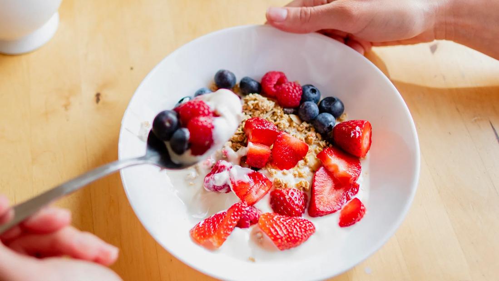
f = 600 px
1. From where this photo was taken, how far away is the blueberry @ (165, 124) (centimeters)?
Maybe 31.1 centimeters.
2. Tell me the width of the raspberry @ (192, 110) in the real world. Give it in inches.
Around 0.7 inches, I'd say.
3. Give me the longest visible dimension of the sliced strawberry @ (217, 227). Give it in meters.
Best guess, 0.034 meters.
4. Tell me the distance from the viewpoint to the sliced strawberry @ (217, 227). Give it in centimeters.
About 33.5 centimeters from the camera.
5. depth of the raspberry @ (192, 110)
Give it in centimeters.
It's roughly 32.0 centimeters from the lens.
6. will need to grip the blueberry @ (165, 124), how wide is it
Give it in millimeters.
Something like 16 millimeters.
